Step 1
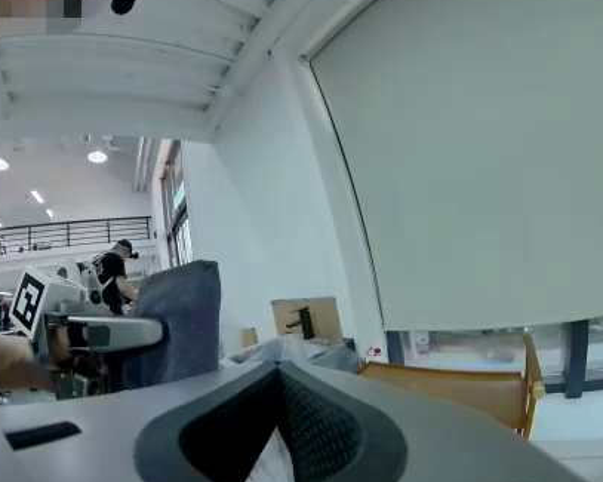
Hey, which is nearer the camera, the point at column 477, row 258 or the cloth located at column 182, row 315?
The cloth located at column 182, row 315.
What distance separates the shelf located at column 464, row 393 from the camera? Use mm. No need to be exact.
Roughly 563 mm.
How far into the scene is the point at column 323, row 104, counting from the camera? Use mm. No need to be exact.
Roughly 1387 mm.
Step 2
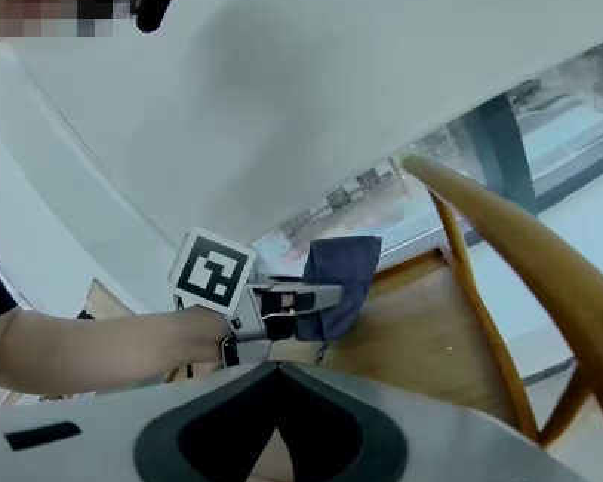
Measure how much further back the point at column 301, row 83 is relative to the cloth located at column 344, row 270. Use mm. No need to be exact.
Roughly 106 mm.
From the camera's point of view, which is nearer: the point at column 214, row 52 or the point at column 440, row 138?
The point at column 214, row 52.
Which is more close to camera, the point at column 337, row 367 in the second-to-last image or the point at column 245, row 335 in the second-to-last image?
The point at column 337, row 367 in the second-to-last image.
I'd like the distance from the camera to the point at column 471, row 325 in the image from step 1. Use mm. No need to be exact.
Roughly 825 mm.
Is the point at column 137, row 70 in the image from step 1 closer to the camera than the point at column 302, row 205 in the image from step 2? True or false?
False.
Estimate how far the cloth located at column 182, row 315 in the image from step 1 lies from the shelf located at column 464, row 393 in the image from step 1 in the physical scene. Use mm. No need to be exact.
Roughly 870 mm.
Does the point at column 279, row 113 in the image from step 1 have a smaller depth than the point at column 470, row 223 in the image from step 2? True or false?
False.
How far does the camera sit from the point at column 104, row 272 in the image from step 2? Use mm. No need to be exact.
Roughly 488 mm.
